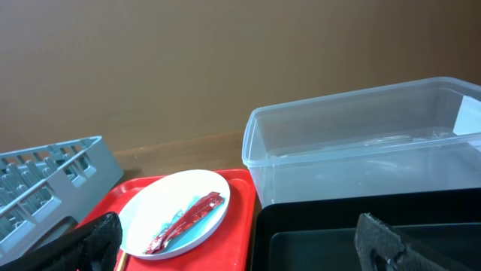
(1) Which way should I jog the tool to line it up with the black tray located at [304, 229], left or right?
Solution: Right
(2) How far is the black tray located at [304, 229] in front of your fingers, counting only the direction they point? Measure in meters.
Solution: 0.159 meters
